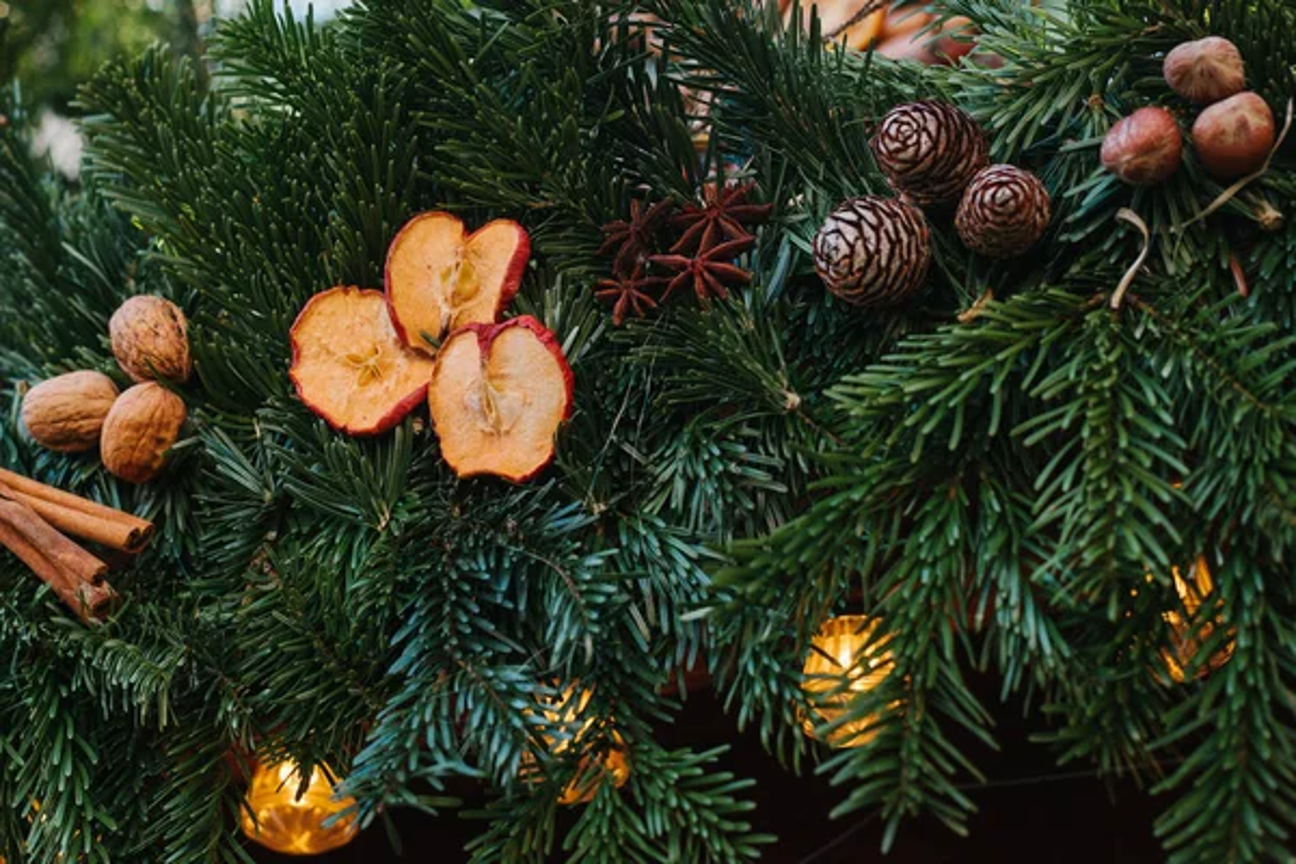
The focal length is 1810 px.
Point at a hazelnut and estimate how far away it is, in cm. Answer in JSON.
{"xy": [1143, 147], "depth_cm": 58.5}
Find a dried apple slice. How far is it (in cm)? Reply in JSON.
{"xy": [500, 398], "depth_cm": 63.9}
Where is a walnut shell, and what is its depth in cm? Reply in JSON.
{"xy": [68, 411], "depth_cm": 71.4}
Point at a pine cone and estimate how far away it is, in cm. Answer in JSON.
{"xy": [929, 150], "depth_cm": 61.0}
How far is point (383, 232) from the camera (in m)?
0.673
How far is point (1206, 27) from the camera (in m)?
0.602
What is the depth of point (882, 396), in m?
0.580
